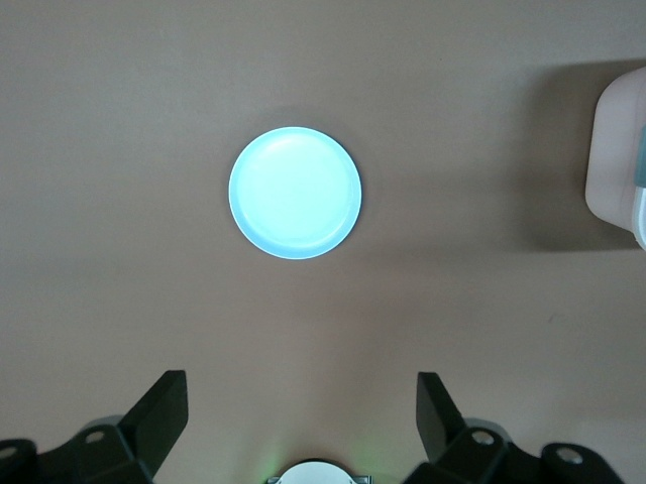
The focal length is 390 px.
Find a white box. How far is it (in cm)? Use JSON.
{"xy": [610, 151], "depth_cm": 47.8}
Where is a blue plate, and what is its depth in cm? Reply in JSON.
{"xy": [296, 193], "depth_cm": 56.0}
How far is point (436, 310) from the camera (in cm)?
60.5
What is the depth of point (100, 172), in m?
0.563
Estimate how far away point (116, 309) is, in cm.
61.9
